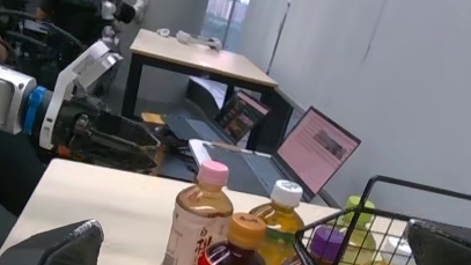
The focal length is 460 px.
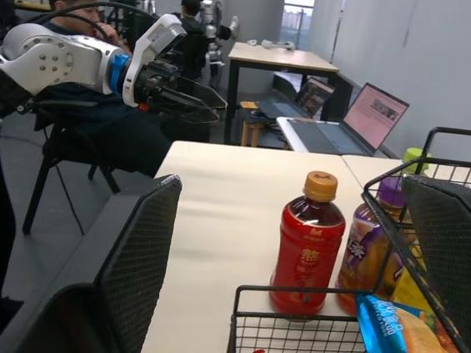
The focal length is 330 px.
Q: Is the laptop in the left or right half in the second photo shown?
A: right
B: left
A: A
